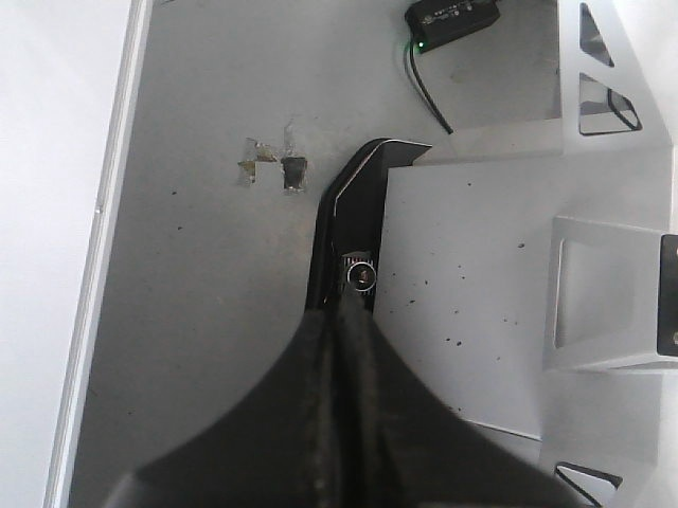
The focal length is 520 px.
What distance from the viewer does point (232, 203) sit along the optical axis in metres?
1.00

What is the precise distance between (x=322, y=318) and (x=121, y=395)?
0.96 metres

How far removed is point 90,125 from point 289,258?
0.70 m

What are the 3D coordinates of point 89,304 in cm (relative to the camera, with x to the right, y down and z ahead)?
(-16.1, 4.7, 33.6)

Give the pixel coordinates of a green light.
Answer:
(421,46)

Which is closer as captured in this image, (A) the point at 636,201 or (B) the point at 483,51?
(A) the point at 636,201

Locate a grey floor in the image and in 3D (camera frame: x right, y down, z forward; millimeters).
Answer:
(213, 266), at (-239, 67, 982)

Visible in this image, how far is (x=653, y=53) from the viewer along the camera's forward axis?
395mm

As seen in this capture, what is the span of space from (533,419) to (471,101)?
0.76 m

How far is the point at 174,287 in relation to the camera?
3.172 ft

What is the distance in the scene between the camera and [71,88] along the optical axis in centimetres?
31.3

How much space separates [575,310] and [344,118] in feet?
2.23

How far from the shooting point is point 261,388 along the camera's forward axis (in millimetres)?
84

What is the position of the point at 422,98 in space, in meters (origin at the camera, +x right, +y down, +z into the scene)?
(0.173, -0.277, 1.095)

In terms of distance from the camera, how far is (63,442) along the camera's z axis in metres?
0.33

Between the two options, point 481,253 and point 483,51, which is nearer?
point 481,253

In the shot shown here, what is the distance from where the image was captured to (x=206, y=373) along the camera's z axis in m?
0.97

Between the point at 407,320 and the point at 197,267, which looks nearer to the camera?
the point at 407,320

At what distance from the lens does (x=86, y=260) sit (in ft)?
1.09
